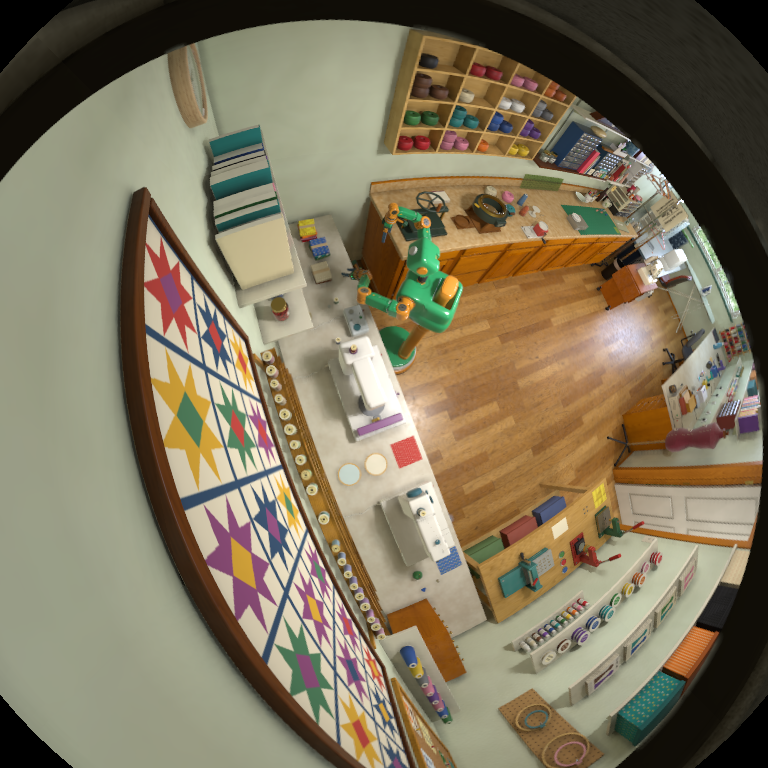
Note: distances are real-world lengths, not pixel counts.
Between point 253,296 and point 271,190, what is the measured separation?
1.052 ft

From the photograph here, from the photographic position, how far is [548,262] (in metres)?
2.720

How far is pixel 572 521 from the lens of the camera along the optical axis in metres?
1.648

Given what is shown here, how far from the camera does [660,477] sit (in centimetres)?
204.7

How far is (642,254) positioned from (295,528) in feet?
15.954

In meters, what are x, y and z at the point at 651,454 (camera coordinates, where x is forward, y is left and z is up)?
(2.458, -3.182, -0.839)

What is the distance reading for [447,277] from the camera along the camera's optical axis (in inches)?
55.00

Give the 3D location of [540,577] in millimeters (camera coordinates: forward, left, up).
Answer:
(1535, -1068, -1320)

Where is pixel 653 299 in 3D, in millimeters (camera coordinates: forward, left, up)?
(3589, -4775, 1497)

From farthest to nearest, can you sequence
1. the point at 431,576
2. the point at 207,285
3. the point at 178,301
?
1. the point at 431,576
2. the point at 207,285
3. the point at 178,301

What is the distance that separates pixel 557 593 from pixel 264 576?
7.078 feet

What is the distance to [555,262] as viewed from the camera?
2785 millimetres

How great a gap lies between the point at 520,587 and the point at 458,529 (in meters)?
0.922

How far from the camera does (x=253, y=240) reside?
0.628 meters

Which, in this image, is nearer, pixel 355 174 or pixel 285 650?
pixel 285 650

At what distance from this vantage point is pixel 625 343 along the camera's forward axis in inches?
125.02

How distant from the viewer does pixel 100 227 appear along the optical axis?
15.5cm

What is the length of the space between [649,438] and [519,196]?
3098mm

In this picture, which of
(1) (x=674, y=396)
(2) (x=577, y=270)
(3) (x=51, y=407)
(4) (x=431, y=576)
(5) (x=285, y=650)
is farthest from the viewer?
(2) (x=577, y=270)

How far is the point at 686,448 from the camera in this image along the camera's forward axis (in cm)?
182.3

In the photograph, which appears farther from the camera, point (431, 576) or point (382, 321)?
point (382, 321)

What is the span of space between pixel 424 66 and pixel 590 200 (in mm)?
2704

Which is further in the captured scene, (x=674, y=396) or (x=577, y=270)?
(x=577, y=270)
